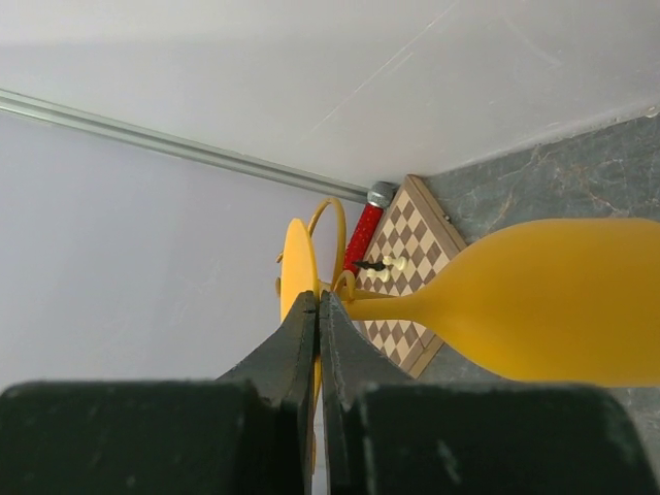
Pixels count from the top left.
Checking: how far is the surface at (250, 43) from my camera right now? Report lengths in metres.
0.471 m

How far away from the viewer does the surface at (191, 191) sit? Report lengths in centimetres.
84.2 cm

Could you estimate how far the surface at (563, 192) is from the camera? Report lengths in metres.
0.515 m

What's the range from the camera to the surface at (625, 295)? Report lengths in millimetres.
170 mm

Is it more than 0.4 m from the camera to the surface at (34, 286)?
yep

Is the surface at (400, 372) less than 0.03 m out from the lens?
nope

